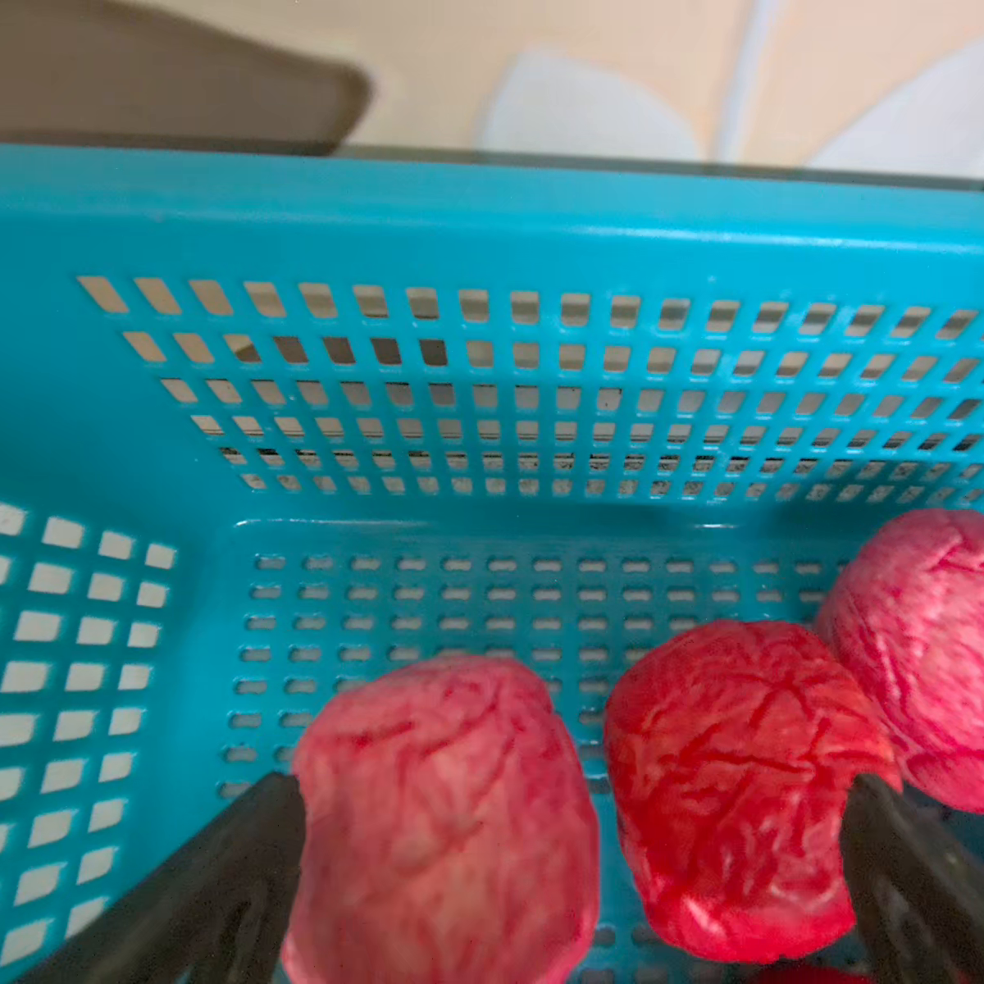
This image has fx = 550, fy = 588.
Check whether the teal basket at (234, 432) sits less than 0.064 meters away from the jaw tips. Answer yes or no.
no
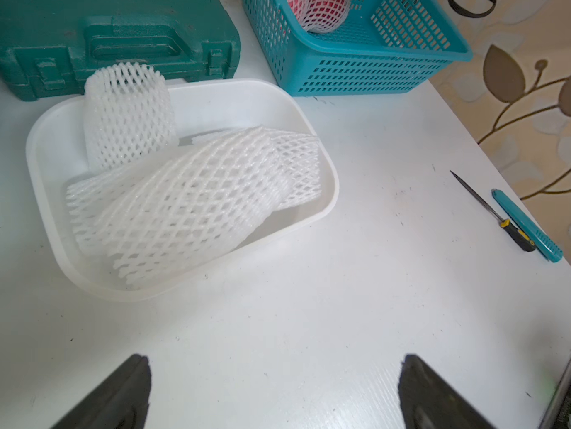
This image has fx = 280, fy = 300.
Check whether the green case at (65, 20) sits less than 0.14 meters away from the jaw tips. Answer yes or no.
no
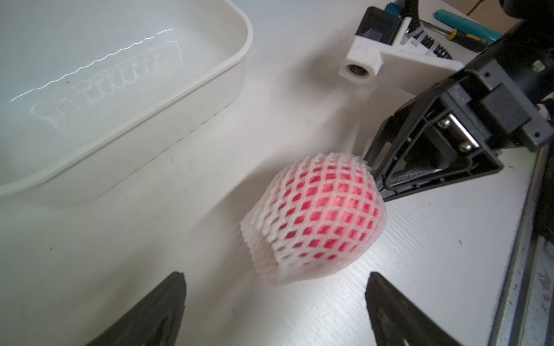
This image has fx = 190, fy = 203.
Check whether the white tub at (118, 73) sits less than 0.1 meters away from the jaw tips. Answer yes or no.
no
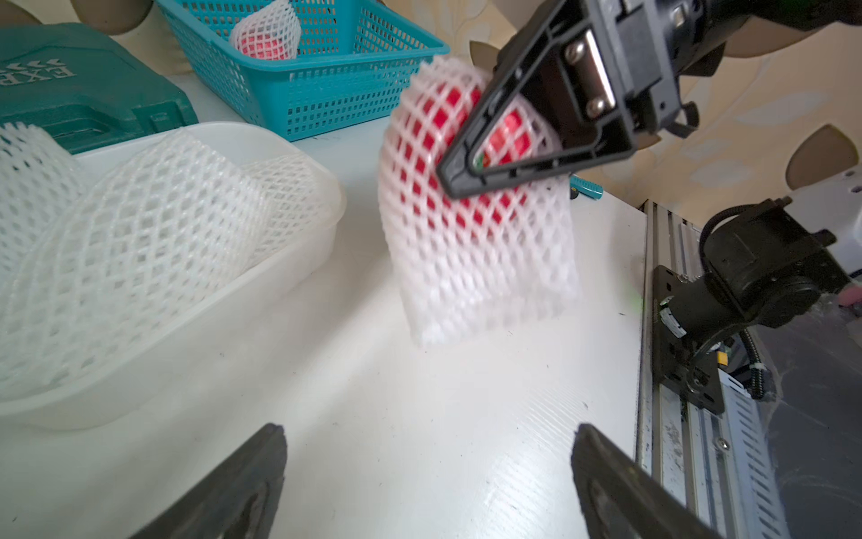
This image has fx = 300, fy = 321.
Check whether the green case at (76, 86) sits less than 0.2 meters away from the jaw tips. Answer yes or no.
no
